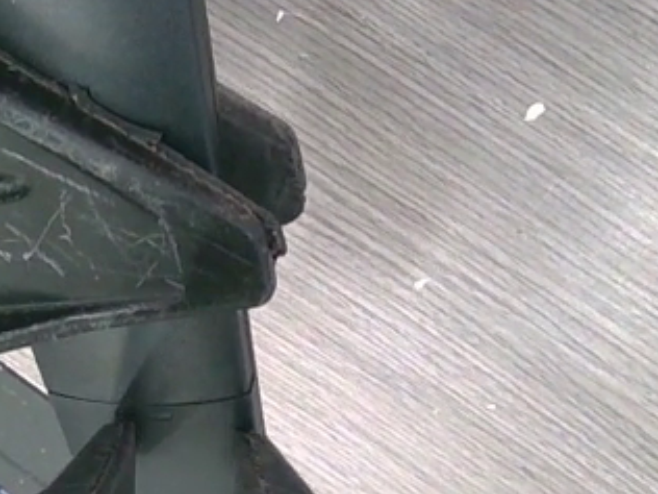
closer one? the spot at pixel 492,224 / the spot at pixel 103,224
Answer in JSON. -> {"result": "spot at pixel 103,224"}
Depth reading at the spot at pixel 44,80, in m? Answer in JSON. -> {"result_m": 0.104}
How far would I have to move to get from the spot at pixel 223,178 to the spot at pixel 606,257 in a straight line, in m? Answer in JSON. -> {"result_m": 0.170}
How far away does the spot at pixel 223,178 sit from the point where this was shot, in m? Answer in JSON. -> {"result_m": 0.122}
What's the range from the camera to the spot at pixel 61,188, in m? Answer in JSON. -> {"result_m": 0.105}
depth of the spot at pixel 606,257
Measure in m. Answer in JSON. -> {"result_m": 0.260}
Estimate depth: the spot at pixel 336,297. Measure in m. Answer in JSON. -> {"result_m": 0.279}
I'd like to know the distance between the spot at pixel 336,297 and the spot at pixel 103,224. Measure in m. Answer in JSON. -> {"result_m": 0.176}
